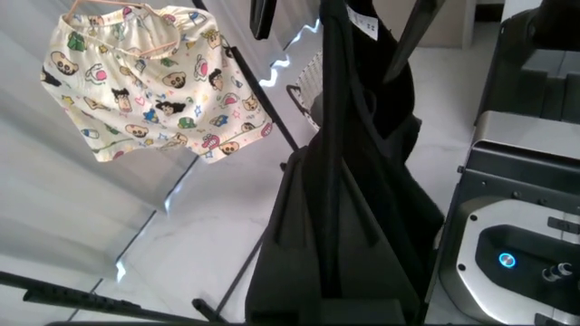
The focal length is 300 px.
Question: The point at x=60, y=173 from the point at x=555, y=169, distance? Report lengths in meters.
Answer: About 1.57 m.

Question: How much distance separates the camera from the point at x=95, y=216? Report lengths in meters.
Answer: About 1.40 m.

Question: I need to know which of the point at x=243, y=206 and the point at x=251, y=52 is farther from the camera.
Answer: The point at x=251, y=52.

Question: closer one? the point at x=258, y=166 / the point at x=555, y=169
Answer: The point at x=555, y=169.

Question: I need the actual distance from the point at x=243, y=206 to the point at x=258, y=166, not the on-screen one. Report lengths in meters.
Answer: About 0.23 m.

